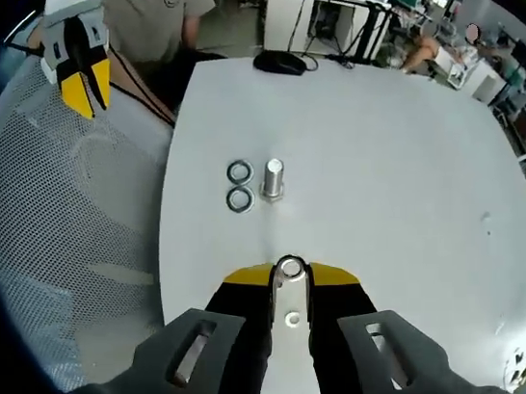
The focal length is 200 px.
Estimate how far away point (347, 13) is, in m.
1.487
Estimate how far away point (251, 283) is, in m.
0.081
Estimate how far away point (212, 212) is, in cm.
24.4
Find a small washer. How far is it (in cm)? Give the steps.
Position in the image: (240, 171)
Edge pixels: (230, 181), (249, 163)
Span in pixels = sqrt((249 - 230)**2 + (181 - 163)**2) = 26 px
Real span ~ 3.6 cm
Depth = focal length * real span / span in pixels = 200 * 3.6 / 26 = 27.7 cm
